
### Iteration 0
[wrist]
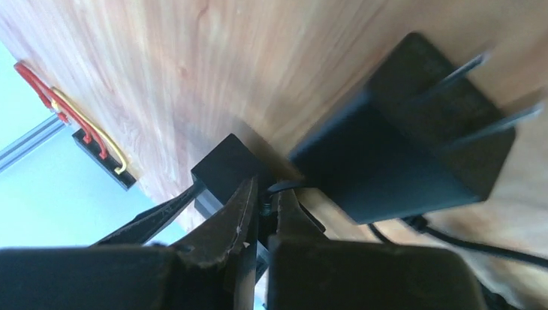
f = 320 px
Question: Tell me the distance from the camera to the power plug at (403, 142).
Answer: Maybe 7.3 cm.


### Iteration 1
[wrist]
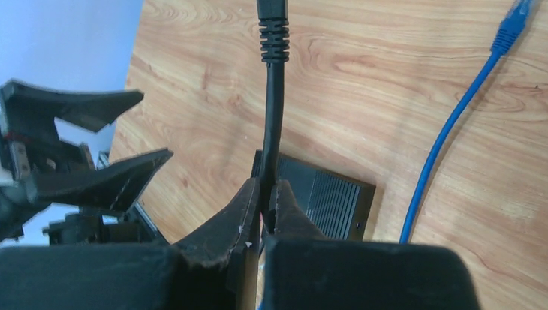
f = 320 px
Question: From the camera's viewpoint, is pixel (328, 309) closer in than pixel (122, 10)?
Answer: Yes

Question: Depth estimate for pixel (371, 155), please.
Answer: 30.2 cm.

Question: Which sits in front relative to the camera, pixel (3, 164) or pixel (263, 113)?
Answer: The closer one is pixel (3, 164).

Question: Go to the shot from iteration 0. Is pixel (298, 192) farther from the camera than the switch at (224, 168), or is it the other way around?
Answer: The farther one is pixel (298, 192).


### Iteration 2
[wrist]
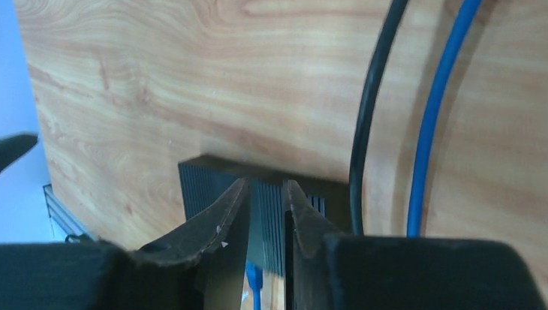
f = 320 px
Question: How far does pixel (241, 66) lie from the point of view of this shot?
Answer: Pixel (241, 66) sits about 22.5 cm away.

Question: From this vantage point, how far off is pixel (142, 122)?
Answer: About 34.0 cm.


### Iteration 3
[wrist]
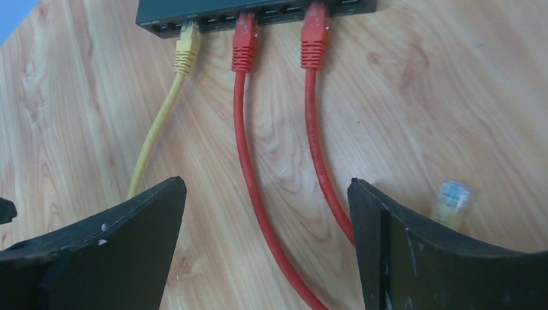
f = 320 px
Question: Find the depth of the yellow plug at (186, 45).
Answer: It's roughly 20.5 cm from the lens.

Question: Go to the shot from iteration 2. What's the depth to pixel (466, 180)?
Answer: 14.8 cm, roughly.

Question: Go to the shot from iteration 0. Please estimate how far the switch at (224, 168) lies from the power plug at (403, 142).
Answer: 9.7 cm

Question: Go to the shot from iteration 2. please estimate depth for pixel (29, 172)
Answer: Its depth is about 66.5 cm.

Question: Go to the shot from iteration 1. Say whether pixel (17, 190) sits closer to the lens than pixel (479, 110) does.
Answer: No

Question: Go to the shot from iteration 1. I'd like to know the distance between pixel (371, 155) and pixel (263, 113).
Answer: Somewhere around 15.8 cm.

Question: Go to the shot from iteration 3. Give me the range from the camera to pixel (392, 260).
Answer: Somewhere near 8.9 cm.

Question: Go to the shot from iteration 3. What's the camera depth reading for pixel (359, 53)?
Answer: Pixel (359, 53) sits about 17.0 cm away.

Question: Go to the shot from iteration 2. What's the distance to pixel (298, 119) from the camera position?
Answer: Estimated at 20.4 cm.

